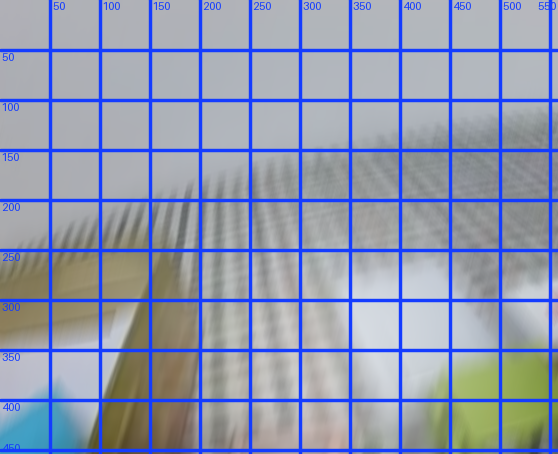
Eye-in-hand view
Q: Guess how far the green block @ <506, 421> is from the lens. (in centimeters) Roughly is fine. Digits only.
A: 12
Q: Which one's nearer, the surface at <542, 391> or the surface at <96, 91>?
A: surface at <542, 391>
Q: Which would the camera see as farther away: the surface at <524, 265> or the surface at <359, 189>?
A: surface at <359, 189>
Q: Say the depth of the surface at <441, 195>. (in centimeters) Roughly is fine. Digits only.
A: 33
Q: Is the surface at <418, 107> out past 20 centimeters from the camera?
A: Yep
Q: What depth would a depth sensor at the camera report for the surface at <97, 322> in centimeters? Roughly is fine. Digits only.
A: 26
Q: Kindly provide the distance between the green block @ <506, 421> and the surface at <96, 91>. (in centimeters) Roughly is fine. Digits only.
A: 39
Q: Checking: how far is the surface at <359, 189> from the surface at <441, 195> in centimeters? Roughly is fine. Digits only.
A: 6
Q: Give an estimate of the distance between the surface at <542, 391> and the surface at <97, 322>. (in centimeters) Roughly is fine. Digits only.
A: 23
